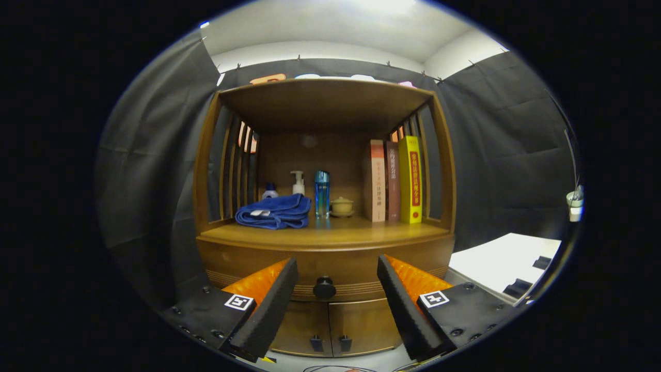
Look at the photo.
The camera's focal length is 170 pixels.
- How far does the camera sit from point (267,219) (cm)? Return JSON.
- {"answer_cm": 39.6}
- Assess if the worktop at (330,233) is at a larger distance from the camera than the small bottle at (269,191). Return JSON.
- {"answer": false}
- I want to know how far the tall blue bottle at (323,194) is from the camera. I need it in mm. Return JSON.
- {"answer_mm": 610}
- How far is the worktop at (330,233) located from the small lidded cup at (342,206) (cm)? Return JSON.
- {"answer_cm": 23.0}
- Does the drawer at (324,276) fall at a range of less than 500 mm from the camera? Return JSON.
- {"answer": true}
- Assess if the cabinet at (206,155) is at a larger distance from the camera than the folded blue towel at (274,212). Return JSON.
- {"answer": false}
